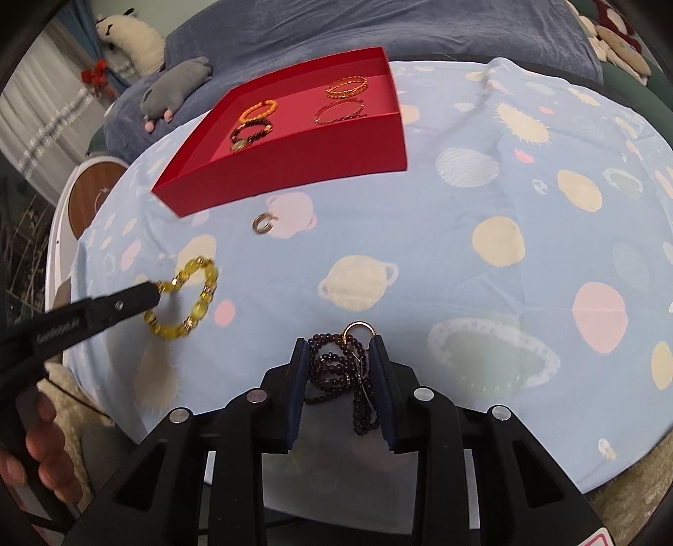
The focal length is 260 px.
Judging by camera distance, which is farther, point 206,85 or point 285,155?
point 206,85

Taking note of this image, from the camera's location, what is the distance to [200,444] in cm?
6.1

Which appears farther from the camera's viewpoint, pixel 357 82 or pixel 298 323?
pixel 357 82

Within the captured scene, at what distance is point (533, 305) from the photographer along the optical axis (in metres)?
0.11

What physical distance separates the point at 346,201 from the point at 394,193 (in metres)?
0.03

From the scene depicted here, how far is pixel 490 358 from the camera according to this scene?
0.11 metres

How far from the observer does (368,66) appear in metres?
0.27

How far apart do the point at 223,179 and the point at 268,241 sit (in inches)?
2.94

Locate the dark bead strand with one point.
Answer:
(336, 370)

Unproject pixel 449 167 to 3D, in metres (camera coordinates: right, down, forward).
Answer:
(0.082, -0.085, 0.166)

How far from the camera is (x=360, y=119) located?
0.14m

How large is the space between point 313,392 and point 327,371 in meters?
0.01

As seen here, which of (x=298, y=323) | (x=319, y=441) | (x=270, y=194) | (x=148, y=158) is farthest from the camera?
(x=148, y=158)

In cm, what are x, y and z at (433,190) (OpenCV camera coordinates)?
(6.4, -6.3, 16.1)

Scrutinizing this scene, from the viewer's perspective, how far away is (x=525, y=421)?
0.284ft

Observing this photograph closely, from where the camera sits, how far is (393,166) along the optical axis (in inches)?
6.80

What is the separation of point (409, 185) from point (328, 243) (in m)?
0.07

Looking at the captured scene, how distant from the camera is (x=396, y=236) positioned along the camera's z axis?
153 millimetres
